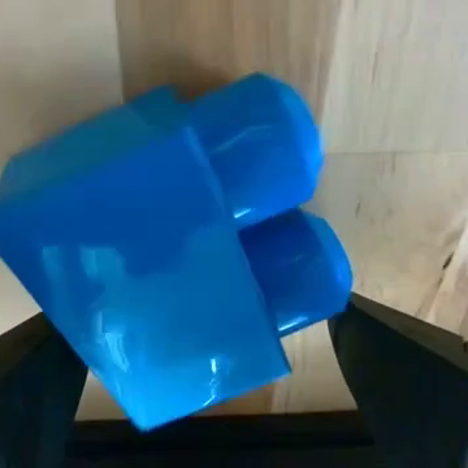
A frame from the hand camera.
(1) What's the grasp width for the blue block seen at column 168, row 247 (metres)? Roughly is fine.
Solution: Approximately 0.05 metres
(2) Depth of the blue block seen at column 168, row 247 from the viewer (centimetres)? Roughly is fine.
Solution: Approximately 7 centimetres
